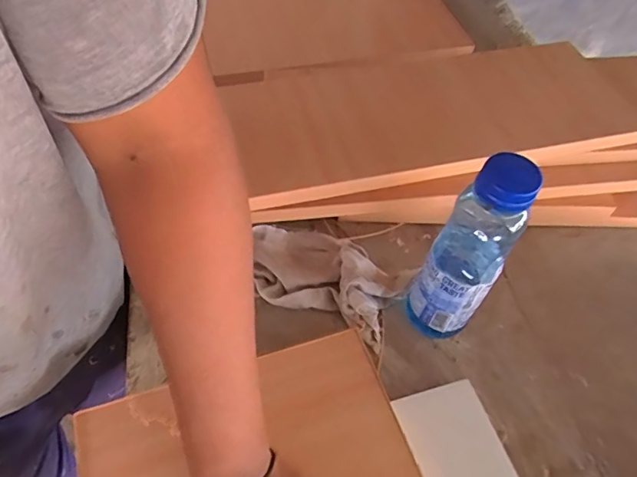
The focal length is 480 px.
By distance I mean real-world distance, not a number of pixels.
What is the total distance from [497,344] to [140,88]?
0.413m

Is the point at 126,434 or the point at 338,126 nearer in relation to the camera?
the point at 126,434

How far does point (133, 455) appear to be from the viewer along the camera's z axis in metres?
0.360

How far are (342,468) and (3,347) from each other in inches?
9.67

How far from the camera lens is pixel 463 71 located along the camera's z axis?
58.6 centimetres

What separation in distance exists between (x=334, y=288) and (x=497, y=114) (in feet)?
0.863

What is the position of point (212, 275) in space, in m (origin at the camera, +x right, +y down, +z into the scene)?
(-0.058, 0.020, 0.265)

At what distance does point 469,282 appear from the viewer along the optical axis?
1.300 feet

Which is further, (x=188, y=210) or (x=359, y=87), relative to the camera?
(x=359, y=87)

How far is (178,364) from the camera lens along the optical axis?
285mm

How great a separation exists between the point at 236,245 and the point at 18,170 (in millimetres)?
117

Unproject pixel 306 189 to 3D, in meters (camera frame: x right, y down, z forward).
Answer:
(-0.011, -0.047, 0.463)

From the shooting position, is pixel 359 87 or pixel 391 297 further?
pixel 359 87

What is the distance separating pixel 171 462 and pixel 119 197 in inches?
8.41

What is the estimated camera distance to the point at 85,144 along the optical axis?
0.255 metres

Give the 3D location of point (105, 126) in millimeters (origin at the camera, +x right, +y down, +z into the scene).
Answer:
(-106, -56, 240)

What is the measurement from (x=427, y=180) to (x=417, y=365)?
181 mm

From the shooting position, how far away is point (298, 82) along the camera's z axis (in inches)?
21.32

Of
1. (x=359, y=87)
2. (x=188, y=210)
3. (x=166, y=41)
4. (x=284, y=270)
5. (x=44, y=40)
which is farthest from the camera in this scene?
(x=359, y=87)

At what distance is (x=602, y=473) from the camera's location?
423 mm

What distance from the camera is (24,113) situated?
0.230 metres

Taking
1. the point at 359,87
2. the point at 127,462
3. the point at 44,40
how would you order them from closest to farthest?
the point at 44,40 → the point at 127,462 → the point at 359,87

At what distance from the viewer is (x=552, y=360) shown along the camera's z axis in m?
0.479
